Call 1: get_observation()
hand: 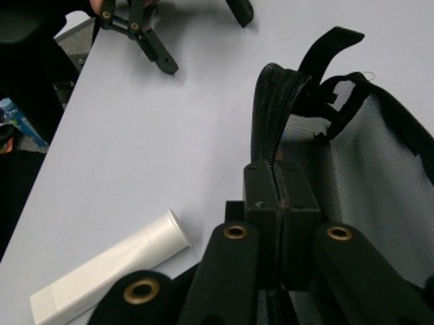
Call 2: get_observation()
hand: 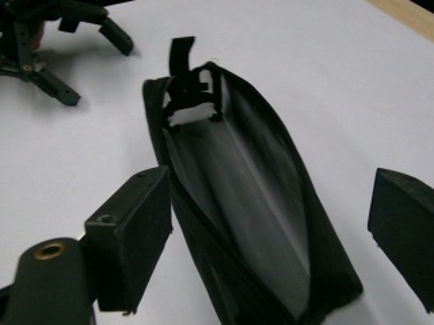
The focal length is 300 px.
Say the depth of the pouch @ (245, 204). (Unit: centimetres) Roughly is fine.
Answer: 23 centimetres.
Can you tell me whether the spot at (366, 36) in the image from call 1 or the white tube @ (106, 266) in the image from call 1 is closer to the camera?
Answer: The white tube @ (106, 266) in the image from call 1.
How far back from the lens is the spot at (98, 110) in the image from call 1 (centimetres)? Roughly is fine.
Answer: 27 centimetres.
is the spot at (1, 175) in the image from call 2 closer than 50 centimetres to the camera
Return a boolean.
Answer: True
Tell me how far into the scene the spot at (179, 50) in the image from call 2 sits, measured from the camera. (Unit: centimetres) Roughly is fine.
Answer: 23 centimetres.
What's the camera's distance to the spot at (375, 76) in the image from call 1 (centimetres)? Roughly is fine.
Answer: 25 centimetres.
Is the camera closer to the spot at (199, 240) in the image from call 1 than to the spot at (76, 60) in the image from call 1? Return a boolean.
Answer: True
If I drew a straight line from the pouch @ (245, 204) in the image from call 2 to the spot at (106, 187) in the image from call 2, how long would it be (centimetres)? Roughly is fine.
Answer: 12 centimetres.
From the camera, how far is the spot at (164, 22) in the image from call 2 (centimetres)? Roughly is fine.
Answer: 41 centimetres.
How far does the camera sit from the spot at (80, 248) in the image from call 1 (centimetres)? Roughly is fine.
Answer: 20 centimetres.
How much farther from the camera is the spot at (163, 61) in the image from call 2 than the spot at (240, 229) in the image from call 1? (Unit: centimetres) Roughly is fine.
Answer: 28 centimetres.
